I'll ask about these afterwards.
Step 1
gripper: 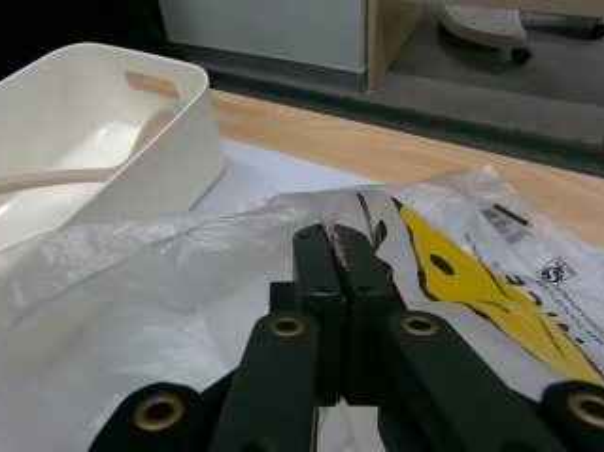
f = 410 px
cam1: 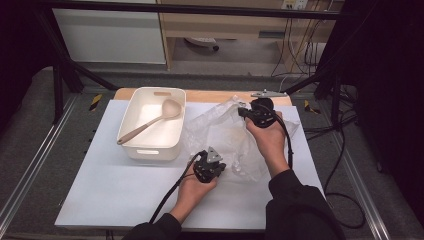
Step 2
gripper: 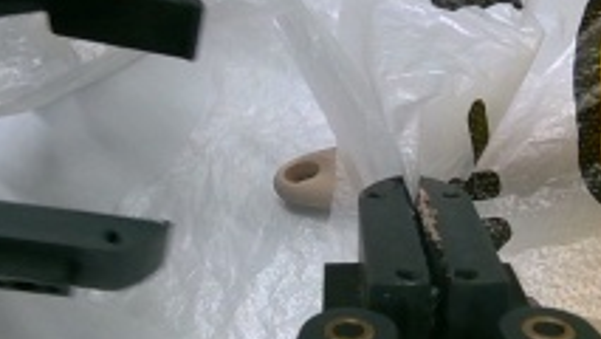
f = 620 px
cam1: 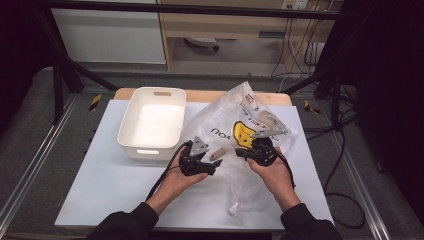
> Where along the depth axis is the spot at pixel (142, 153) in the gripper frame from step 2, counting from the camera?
about 24.8cm
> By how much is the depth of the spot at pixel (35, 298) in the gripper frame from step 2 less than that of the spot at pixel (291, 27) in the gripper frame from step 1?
123.9cm
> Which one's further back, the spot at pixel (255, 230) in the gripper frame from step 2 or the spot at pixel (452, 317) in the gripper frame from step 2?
the spot at pixel (255, 230) in the gripper frame from step 2
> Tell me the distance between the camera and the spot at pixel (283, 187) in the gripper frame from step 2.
about 21.1cm
